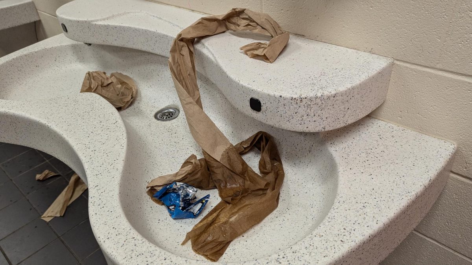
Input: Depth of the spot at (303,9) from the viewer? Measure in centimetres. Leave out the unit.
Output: 102.9
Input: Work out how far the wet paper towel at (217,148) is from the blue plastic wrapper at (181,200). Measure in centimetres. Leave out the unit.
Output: 14.8
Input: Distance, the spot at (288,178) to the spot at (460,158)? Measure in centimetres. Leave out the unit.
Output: 39.0
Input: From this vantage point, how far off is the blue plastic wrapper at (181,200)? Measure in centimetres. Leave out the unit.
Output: 96.1
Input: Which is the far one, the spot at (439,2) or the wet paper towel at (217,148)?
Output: wet paper towel at (217,148)
